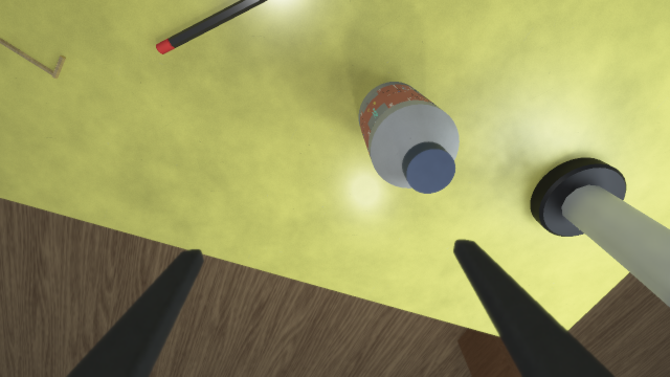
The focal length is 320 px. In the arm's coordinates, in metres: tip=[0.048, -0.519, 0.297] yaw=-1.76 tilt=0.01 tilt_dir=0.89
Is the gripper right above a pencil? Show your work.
Pencil: pixel (206, 24)
Where the gripper would land: (326, 97)
Error right in the image ≈ -0.096 m
Error up in the image ≈ 0.063 m
Image right, in the arm's axes = (cos(yaw), sin(yaw)) = (cos(-1.76), sin(-1.76)) = (-0.188, -0.982)
Image up, in the arm's axes = (-sin(yaw), cos(yaw)) = (0.982, -0.188)
Move = error right * image right + error up * image up = -0.096 * (-0.188, -0.982) + 0.063 * (0.982, -0.188) = (0.080, 0.082) m
Goal = tip + move = (0.048, -0.519) + (0.080, 0.082) = (0.128, -0.437) m
Distance to move = sqrt(0.080^2 + 0.082^2) = 0.115 m
Lined up (within 0.02 m)? 0.115 >= 0.02, so no
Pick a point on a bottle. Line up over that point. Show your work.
Bottle: pixel (408, 137)
Where the gripper would land: (326, 97)
Error right in the image ≈ 0.054 m
Error up in the image ≈ -0.003 m
Image right, in the arm's axes = (cos(yaw), sin(yaw)) = (cos(-1.76), sin(-1.76)) = (-0.188, -0.982)
Image up, in the arm's axes = (-sin(yaw), cos(yaw)) = (0.982, -0.188)
Move = error right * image right + error up * image up = 0.054 * (-0.188, -0.982) + (-0.003) * (0.982, -0.188) = (-0.013, -0.052) m
Goal = tip + move = (0.048, -0.519) + (-0.013, -0.052) = (0.035, -0.571) m
Distance to move = sqrt((-0.013)^2 + (-0.052)^2) = 0.054 m
Lined up before moving (within 0.02 m)? 0.054 >= 0.02, so no
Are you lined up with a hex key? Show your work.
Hex key: pixel (36, 62)
Where the gripper would land: (326, 97)
Error right in the image ≈ -0.249 m
Error up in the image ≈ 0.037 m
Image right, in the arm's axes = (cos(yaw), sin(yaw)) = (cos(-1.76), sin(-1.76)) = (-0.188, -0.982)
Image up, in the arm's axes = (-sin(yaw), cos(yaw)) = (0.982, -0.188)
Move = error right * image right + error up * image up = -0.249 * (-0.188, -0.982) + 0.037 * (0.982, -0.188) = (0.083, 0.238) m
Goal = tip + move = (0.048, -0.519) + (0.083, 0.238) = (0.131, -0.281) m
Distance to move = sqrt(0.083^2 + 0.238^2) = 0.252 m
Lined up (within 0.02 m)? 0.252 >= 0.02, so no
